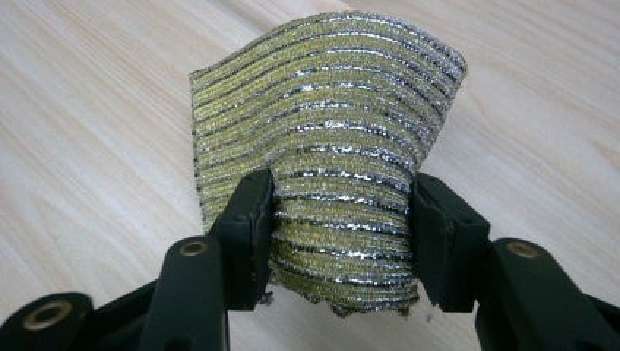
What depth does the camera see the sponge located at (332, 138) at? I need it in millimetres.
86 millimeters

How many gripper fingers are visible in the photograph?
Two gripper fingers

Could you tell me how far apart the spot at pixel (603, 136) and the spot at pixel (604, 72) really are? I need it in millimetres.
36 millimeters

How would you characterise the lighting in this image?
The scene is evenly lit and bright enough to be seen clearly.

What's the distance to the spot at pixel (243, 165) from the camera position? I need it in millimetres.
106 millimeters

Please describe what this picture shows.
A black two-fingered gripper is pinching a yellowish-green scouring pad with silvery stripes above a pale surface with a wood-grain pattern.

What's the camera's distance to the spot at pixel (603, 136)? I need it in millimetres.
153 millimeters

